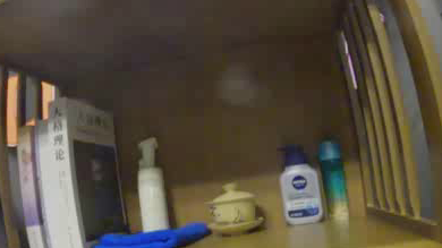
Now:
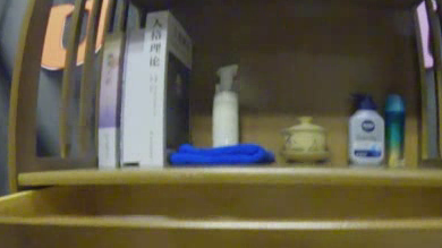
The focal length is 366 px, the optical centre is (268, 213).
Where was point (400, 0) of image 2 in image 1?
[320, 26]
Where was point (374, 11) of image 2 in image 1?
[295, 45]
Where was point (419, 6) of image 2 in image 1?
[339, 29]
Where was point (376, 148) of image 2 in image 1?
[313, 206]
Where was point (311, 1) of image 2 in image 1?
[224, 49]
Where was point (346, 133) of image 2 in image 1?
[278, 193]
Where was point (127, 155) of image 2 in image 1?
out of view
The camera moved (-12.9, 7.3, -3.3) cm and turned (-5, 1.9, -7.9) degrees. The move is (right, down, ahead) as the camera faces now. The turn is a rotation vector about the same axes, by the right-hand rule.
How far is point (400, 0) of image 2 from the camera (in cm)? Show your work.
Match in image 1: (320, 26)
Lens distortion: too large to triangulate
Depth ≈ 54.4 cm
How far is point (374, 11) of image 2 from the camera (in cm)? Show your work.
Match in image 1: (295, 45)
Lens distortion: too large to triangulate
Depth ≈ 59.3 cm
